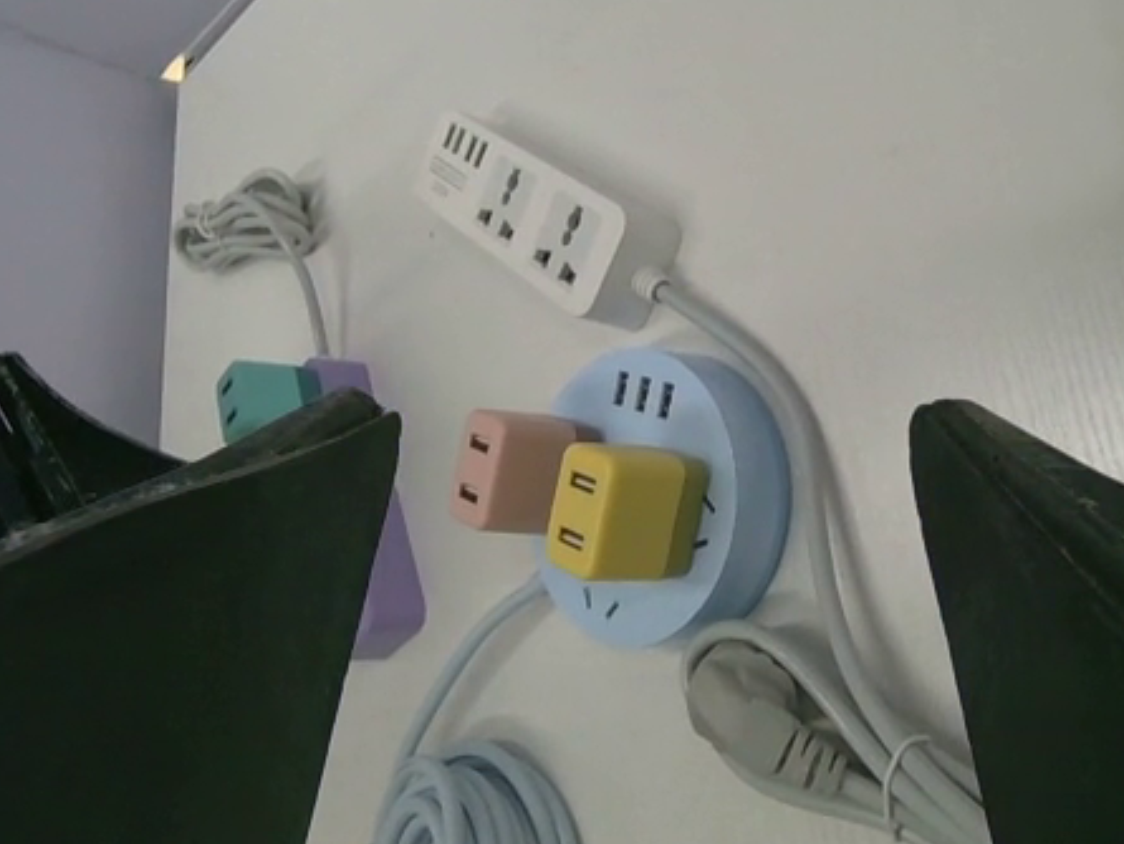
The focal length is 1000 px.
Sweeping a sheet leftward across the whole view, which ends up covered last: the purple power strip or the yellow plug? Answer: The purple power strip
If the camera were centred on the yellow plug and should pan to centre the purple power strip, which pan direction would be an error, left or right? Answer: Right
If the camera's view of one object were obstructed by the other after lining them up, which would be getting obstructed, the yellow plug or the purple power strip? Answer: The purple power strip
